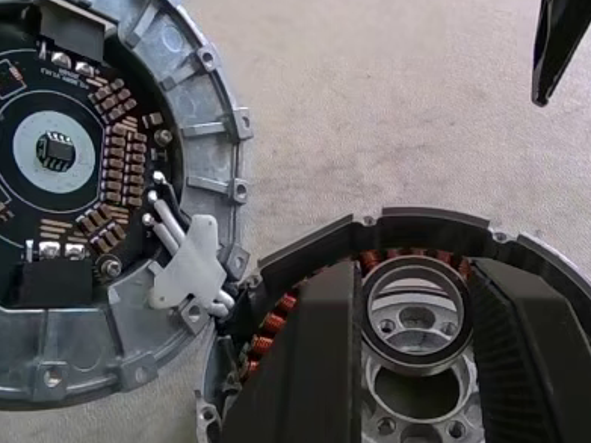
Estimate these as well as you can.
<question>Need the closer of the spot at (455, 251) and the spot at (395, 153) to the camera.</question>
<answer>The spot at (455, 251) is nearer the lens.</answer>
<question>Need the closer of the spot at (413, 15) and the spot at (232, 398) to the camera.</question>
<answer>The spot at (232, 398) is nearer the lens.</answer>
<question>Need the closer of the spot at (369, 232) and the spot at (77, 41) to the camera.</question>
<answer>The spot at (77, 41) is nearer the lens.</answer>
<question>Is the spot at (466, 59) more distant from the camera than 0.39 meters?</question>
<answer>no</answer>
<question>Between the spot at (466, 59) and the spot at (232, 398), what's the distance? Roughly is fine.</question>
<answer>About 0.19 meters, straight-line.</answer>
